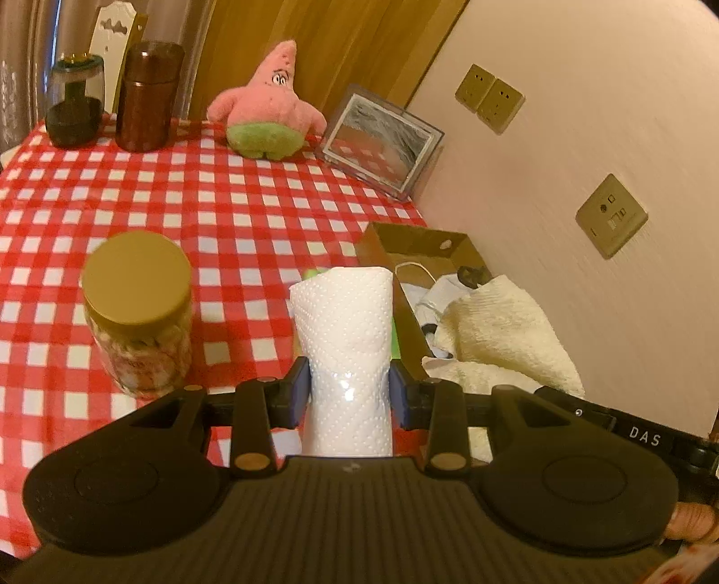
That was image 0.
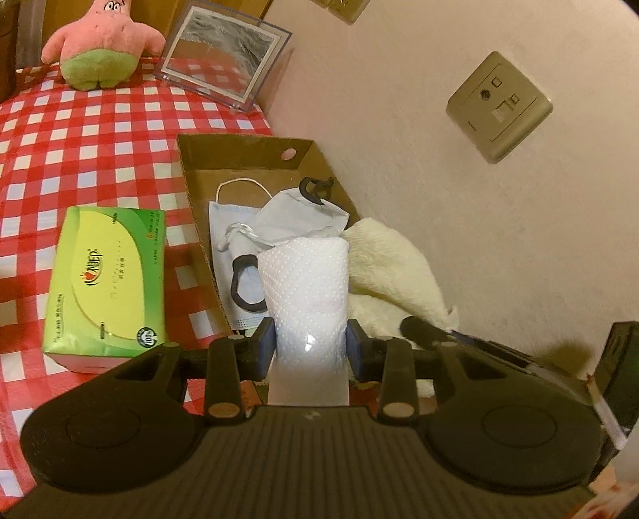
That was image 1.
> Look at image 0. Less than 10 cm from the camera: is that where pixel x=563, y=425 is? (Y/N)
Y
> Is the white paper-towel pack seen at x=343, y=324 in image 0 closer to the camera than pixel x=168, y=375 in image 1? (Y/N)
N
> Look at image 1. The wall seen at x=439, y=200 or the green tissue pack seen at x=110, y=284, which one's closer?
The green tissue pack
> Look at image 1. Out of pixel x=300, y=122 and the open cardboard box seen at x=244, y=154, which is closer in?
The open cardboard box seen at x=244, y=154
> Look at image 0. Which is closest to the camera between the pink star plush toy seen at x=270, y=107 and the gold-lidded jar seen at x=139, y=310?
The gold-lidded jar
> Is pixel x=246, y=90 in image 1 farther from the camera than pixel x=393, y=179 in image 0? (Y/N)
N
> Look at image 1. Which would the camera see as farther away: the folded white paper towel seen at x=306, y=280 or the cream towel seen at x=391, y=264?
The cream towel
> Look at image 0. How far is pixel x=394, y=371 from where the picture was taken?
13.1 cm
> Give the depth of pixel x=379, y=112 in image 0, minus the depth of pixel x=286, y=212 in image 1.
22.0 cm
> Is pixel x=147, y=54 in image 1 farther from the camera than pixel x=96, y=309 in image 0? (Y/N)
Y
